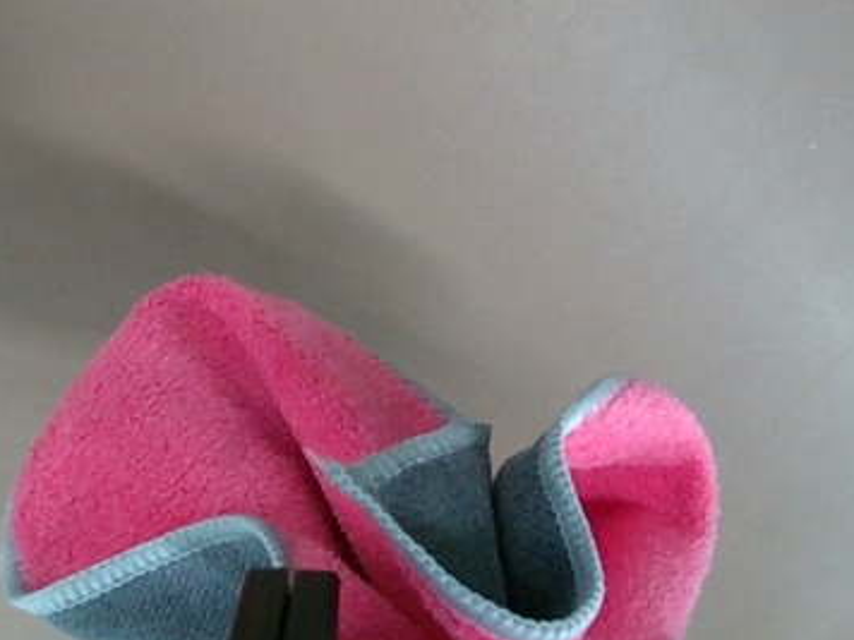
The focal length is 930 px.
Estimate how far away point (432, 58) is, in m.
0.395
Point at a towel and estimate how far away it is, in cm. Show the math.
Pixel: (231, 442)
Opposite edges: (40, 437), (694, 598)
Size in pixels = sqrt((694 - 40)^2 + (598 - 437)^2) = 674 px
Actual size ≈ 14.8 cm
Depth = focal length * actual size / size in pixels = 930 * 14.8 / 674 = 20.4 cm
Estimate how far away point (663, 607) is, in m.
0.196
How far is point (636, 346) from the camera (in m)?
0.580
